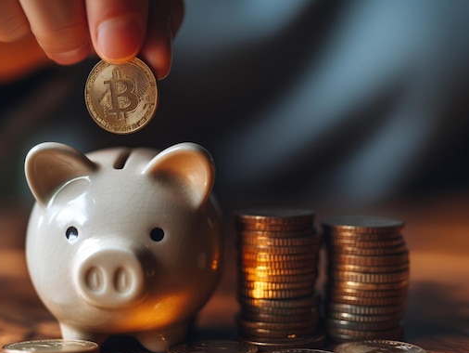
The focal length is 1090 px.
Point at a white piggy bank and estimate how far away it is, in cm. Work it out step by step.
Position in the image: (123, 240)
Edge pixels: (64, 145), (181, 340)
Size in the image = √((181 − 64)² + (340 − 145)²) = 227 px
True size ≈ 7.1 cm
Distance = focal length × true size / size in the image = 1090 × 7.1 / 227 = 34.1 cm
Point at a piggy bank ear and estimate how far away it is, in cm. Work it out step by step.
Position in the image: (185, 170)
Edge pixels: (156, 155), (212, 185)
Size in the image = √((212 − 156)² + (185 − 155)²) = 64 px
True size ≈ 2.0 cm
Distance = focal length × true size / size in the image = 1090 × 2.0 / 64 = 34.1 cm
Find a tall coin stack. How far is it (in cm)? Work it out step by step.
Position in the image: (278, 278)
Edge pixels: (274, 209), (282, 346)
Size in the image = √((282 − 274)² + (346 − 209)²) = 137 px
True size ≈ 4.5 cm
Distance = focal length × true size / size in the image = 1090 × 4.5 / 137 = 35.8 cm
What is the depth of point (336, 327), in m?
0.362
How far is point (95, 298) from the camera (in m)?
0.330
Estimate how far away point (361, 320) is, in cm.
35.8
